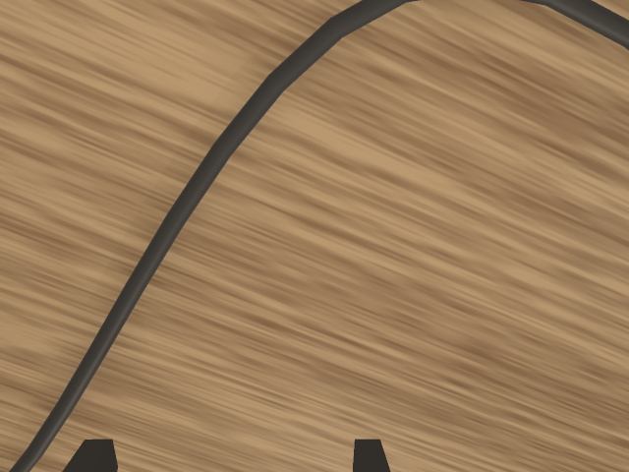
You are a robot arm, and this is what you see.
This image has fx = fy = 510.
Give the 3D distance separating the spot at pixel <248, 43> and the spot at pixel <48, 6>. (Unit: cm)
5.4
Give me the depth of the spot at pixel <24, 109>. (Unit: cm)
14.6
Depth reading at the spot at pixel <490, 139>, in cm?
15.0
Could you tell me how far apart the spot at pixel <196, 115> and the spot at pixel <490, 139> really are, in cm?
8.7
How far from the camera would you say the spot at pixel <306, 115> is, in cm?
14.8
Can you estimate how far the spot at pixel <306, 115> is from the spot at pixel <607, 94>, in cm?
8.7
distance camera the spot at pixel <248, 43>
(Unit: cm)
14.1
